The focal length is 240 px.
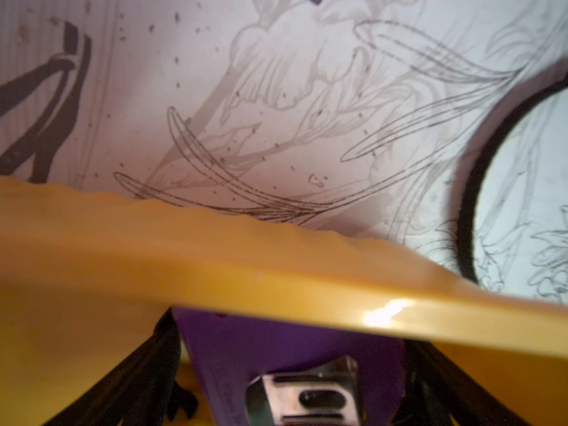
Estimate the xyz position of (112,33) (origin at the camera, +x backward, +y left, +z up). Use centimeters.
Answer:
(-7.7, 5.4, 5.3)

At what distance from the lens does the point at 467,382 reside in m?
0.064

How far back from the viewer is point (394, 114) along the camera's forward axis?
0.274ft

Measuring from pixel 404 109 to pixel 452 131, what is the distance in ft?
0.066

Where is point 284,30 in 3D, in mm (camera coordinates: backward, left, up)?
(-77, 0, 56)

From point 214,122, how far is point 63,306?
8.9cm

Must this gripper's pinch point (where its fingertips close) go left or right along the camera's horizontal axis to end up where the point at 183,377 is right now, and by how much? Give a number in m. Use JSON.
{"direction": "left", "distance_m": 0.044}

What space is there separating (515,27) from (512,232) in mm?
70

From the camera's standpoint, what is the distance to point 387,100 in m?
0.082

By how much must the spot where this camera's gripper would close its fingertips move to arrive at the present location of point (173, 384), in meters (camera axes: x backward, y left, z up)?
(0.003, 0.045, -0.012)

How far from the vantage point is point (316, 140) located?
85 millimetres

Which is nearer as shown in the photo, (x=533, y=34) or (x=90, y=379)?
(x=533, y=34)

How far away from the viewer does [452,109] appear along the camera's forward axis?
0.083 m

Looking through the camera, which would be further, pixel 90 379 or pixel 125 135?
pixel 90 379

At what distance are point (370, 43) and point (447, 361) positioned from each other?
9.7cm

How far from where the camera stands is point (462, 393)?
6.1cm

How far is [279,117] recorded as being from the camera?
0.083 m

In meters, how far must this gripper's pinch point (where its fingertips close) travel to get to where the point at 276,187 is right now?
0.059

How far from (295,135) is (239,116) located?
2.0 centimetres

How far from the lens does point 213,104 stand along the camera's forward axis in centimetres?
8.2

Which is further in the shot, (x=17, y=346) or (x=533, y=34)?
(x=17, y=346)

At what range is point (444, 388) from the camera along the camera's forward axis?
0.214 feet

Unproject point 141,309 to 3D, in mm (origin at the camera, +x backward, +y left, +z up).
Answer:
(-96, 56, -36)

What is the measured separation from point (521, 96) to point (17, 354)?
8.44 inches
